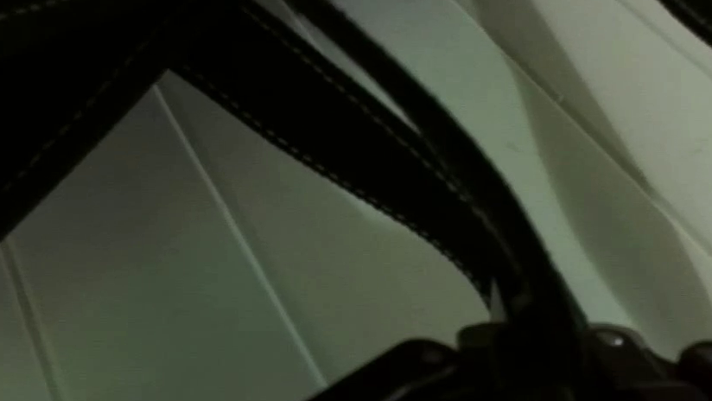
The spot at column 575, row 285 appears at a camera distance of ten inches.
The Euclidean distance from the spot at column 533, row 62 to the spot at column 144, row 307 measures eight inches.
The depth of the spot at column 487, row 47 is thirteen inches.
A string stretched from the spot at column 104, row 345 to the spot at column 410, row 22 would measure eight inches.
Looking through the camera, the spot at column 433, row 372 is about four inches away.
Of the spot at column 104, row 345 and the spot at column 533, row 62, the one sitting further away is the spot at column 533, row 62.
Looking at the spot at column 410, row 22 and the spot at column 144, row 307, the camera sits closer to the spot at column 144, row 307.
